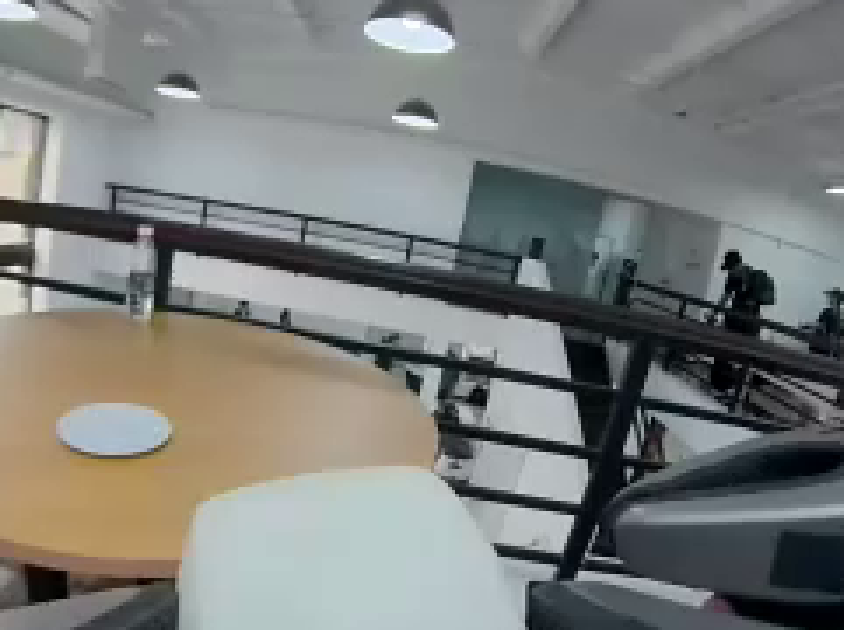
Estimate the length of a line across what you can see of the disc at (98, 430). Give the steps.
Physical span ≈ 15.2 cm
Edges: (57, 430), (169, 430)
Apparent span = 169 - 57 = 112 px
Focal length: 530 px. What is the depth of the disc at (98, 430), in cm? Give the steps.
Depth = focal length × physical span / apparent span = 530 × 15.2 / 112 = 71.9 cm
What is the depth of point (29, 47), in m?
4.850
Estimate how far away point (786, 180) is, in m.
6.043
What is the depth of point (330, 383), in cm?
104.4
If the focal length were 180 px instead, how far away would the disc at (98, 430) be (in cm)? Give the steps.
Depth = focal length × physical span / apparent span = 180 × 15.2 / 112 = 24.4 cm
